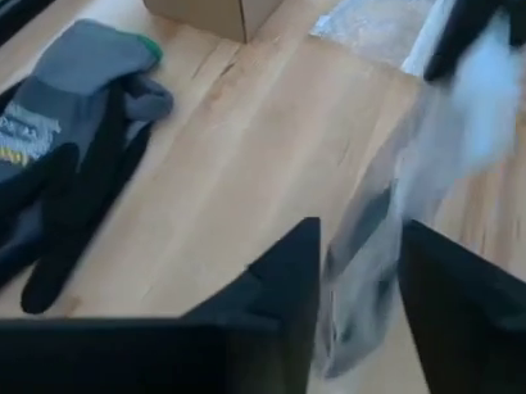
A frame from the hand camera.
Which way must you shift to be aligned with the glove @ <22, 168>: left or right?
left
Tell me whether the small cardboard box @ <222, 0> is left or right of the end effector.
left
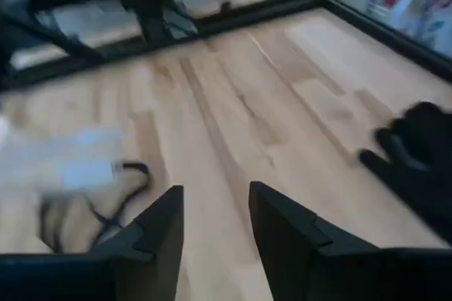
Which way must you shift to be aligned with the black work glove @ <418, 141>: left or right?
right
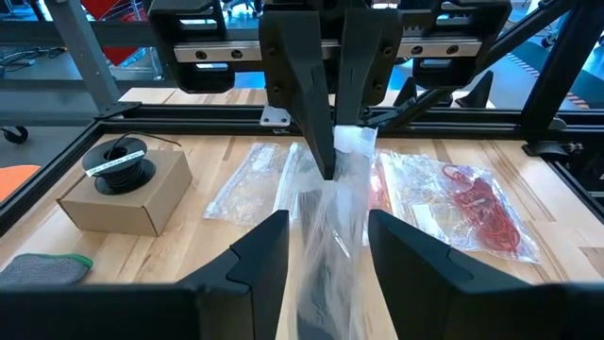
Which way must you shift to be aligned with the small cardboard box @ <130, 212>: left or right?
left
